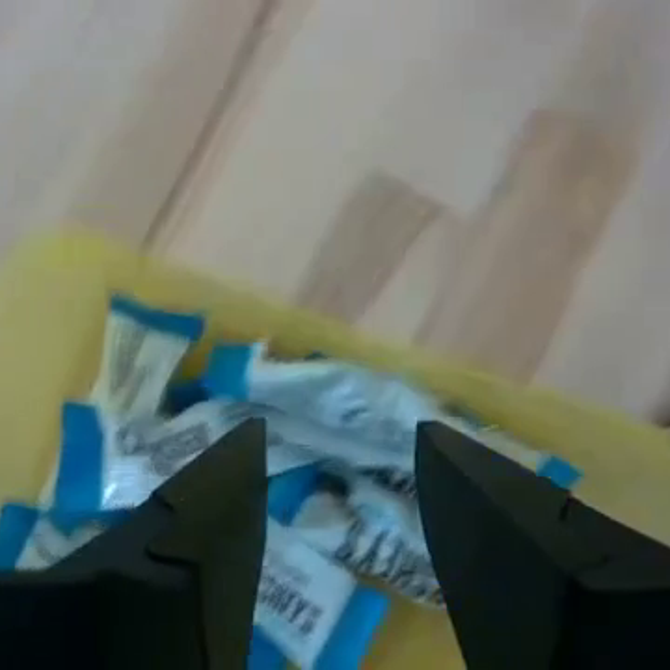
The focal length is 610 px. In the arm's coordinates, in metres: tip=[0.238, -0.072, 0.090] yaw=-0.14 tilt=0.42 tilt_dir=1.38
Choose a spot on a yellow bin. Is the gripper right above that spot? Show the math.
Yellow bin: at (41, 326)
Where the gripper would land: (321, 424)
Gap right in the image ≈ -0.096 m
Gap up in the image ≈ 0.032 m
Image right, in the arm's axes = (cos(yaw), sin(yaw)) = (cos(-0.14), sin(-0.14)) = (0.990, -0.140)
Image up, in the arm's axes = (-sin(yaw), cos(yaw)) = (0.140, 0.990)
Move = gap right × image right + gap up × image up = -0.096 × (0.990, -0.140) + 0.032 × (0.140, 0.990) = (-0.091, 0.045) m
Target = tip + move = (0.238, -0.072) + (-0.091, 0.045) = (0.147, -0.027) m
Distance to move = √((-0.091)² + 0.045²) = 0.102 m
Lined up (within 0.02 m)? 0.102 ≥ 0.02, so no
